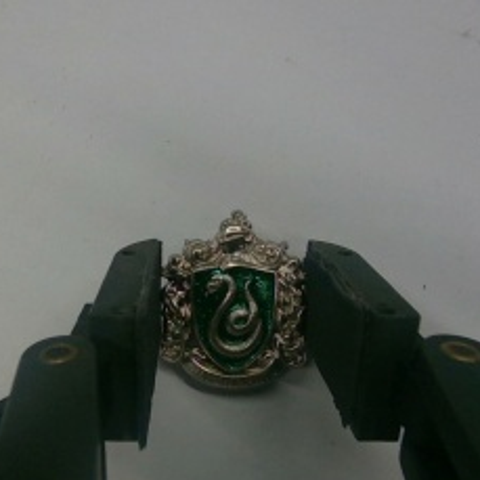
Question: how wide would u say the silver crest badge seen at (x=233, y=288) is
Answer in a sentence.
Answer: To fit around the silver crest badge seen at (x=233, y=288), the fingers should spread 0.027 metres.

